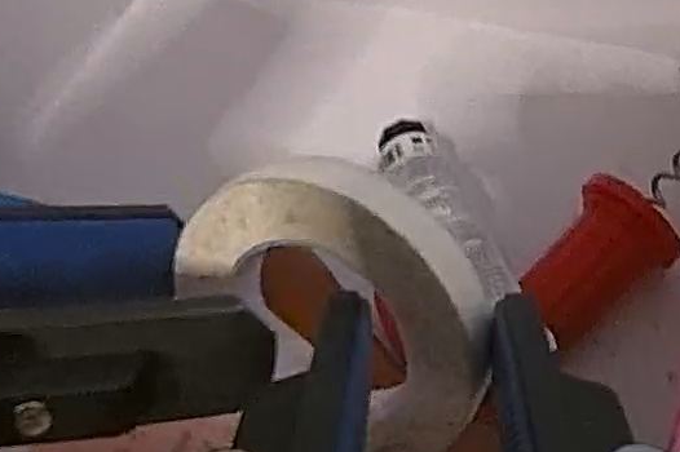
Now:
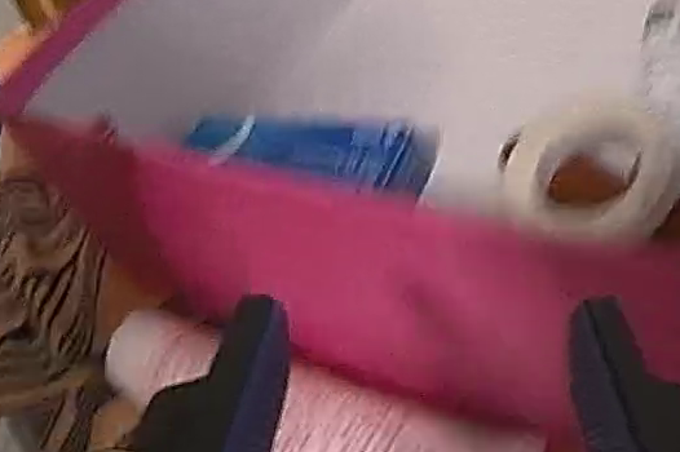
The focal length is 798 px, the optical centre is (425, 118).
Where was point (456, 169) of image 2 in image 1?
[194, 267]
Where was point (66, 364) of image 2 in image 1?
out of view
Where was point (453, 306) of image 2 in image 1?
out of view
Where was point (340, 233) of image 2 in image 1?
out of view
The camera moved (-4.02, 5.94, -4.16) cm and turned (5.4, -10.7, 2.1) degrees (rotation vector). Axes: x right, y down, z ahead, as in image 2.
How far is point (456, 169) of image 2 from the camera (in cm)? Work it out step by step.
In image 1: (194, 267)
Lens distortion: too large to triangulate
Estimated depth ≈ 31.3 cm
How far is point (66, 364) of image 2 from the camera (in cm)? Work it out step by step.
In image 1: out of view, so can't triangulate
Estimated depth ≈ 29.5 cm
